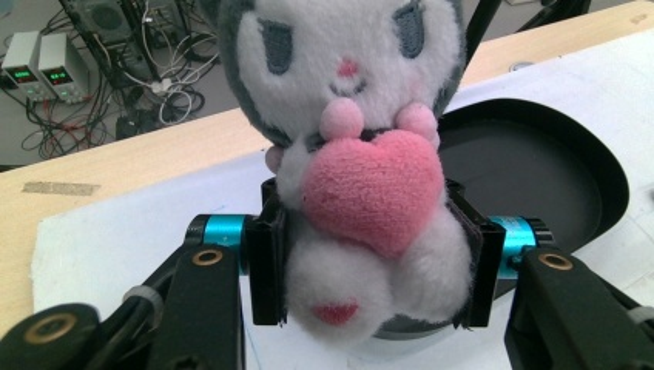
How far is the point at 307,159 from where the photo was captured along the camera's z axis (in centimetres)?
6.1

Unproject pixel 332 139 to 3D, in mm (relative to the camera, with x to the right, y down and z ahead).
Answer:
(1, -8, 60)

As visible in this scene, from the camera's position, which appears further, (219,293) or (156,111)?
(156,111)

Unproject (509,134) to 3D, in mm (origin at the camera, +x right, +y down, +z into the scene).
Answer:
(190, -52, 346)

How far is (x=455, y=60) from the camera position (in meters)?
0.064

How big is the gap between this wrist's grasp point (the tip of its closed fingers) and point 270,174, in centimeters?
20.7

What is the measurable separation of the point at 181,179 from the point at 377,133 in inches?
10.94

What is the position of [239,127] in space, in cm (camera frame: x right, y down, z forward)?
(-9.6, -6.3, 36.6)

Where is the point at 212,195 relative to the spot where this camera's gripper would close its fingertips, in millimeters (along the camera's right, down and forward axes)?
(-111, 1, 181)

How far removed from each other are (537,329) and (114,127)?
1388mm

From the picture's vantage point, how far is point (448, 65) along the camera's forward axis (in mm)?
63

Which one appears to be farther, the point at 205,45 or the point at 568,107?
the point at 205,45

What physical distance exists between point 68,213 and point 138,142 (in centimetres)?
10.1

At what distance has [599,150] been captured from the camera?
30.7 cm

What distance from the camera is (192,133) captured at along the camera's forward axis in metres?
0.360

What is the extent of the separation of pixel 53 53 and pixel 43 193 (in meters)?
1.191

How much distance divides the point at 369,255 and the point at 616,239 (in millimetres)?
336

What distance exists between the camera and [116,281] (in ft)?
0.816

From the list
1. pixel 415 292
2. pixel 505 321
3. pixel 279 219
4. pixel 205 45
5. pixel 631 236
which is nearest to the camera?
pixel 415 292

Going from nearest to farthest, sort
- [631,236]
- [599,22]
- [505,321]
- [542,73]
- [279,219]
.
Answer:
[279,219] → [505,321] → [631,236] → [542,73] → [599,22]

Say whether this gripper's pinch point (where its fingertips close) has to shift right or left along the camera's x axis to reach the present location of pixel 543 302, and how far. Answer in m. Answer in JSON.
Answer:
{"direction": "right", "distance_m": 0.029}

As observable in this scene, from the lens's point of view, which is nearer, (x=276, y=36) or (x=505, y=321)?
(x=276, y=36)

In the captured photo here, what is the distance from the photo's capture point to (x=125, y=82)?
125.9 cm

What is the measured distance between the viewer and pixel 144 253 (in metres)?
0.262

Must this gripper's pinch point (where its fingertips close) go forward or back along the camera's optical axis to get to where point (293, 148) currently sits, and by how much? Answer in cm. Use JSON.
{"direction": "back", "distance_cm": 4.9}

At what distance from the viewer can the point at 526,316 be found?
6.7 cm

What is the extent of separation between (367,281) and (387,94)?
1.32 inches
